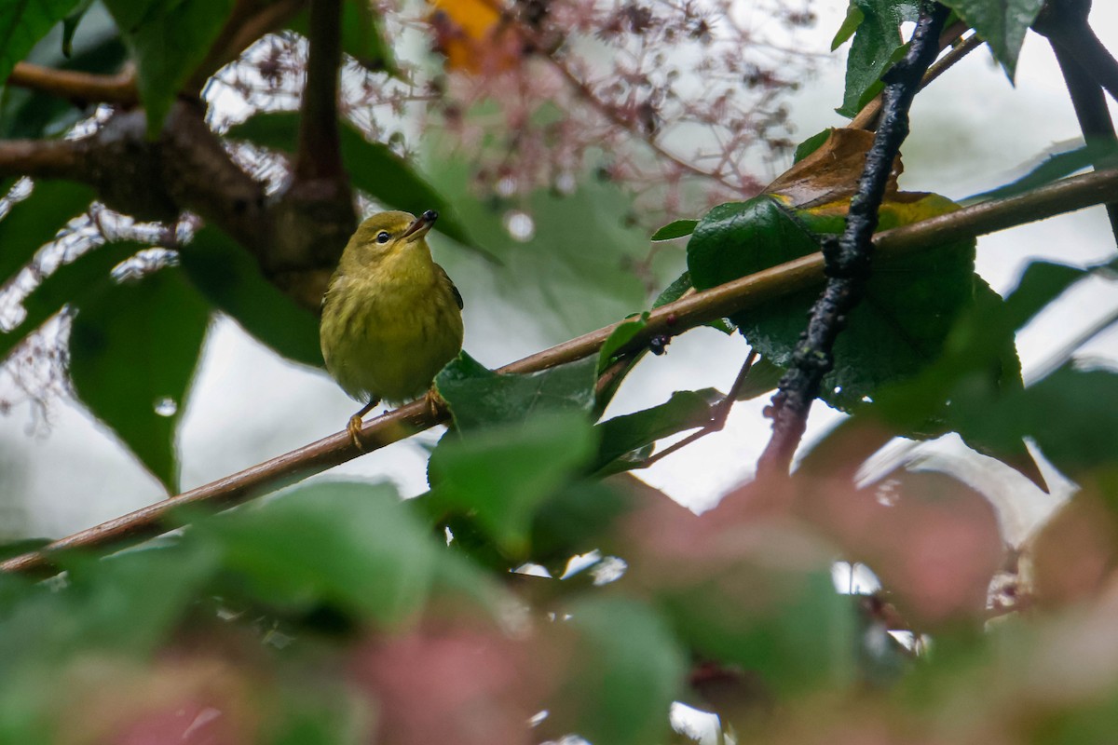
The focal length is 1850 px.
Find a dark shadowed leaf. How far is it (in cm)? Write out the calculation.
Pixel: (362, 169)
Edges: (252, 116), (487, 252)
Apparent span = sqrt((487 - 252)^2 + (252 - 116)^2) = 272 px
True span: about 9.0 cm
Distance from the camera = focal length * true span / apparent span = 1850 * 9.0 / 272 = 61.2 cm
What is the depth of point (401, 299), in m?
0.770
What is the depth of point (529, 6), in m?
0.595
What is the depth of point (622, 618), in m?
0.283
